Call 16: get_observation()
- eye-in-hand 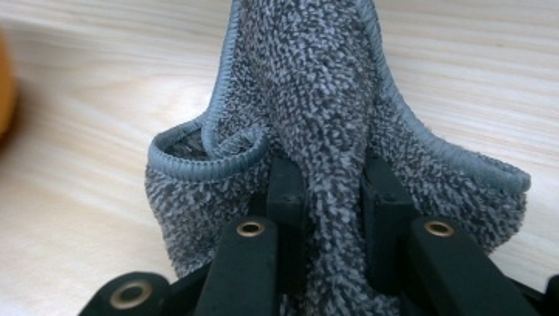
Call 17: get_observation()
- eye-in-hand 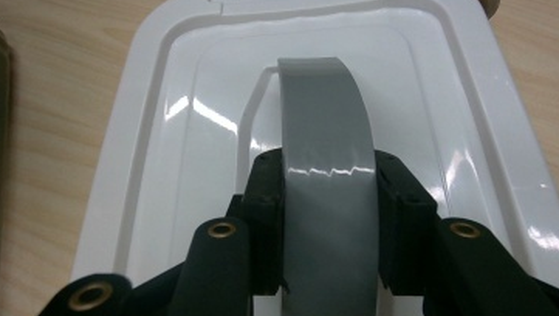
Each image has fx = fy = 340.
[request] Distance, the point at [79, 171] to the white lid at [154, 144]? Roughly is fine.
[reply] roughly 4 centimetres
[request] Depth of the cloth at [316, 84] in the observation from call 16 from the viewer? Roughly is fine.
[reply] 9 centimetres.
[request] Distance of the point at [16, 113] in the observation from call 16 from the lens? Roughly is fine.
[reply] Depth: 19 centimetres.
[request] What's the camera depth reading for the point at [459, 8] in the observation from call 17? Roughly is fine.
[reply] Around 15 centimetres.
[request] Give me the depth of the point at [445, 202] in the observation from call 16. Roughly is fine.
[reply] It's about 9 centimetres away.
